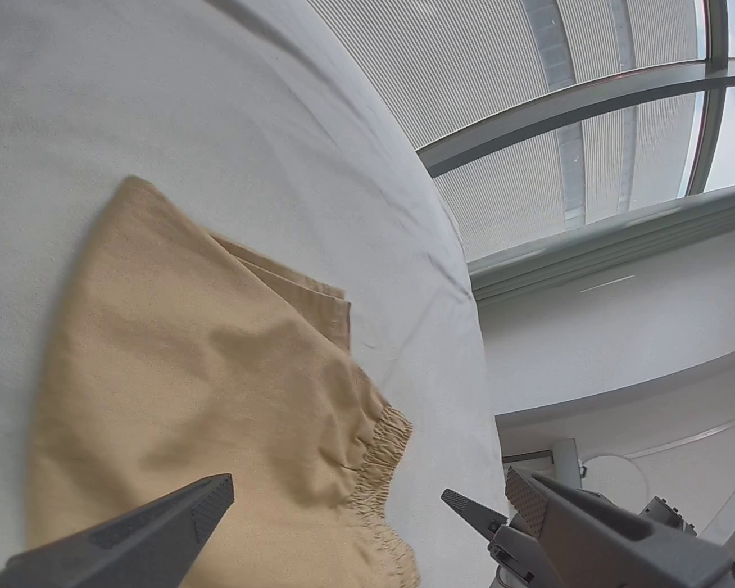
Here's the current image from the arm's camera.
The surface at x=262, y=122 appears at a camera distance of 279 millimeters.
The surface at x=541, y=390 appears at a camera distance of 1575 millimeters.
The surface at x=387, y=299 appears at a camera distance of 401 millimeters.
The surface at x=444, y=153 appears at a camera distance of 1213 millimeters.
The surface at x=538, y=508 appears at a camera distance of 61 millimeters.
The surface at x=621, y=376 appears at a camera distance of 1346 millimeters.
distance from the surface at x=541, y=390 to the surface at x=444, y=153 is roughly 1458 millimeters
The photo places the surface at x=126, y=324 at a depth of 100 millimeters.
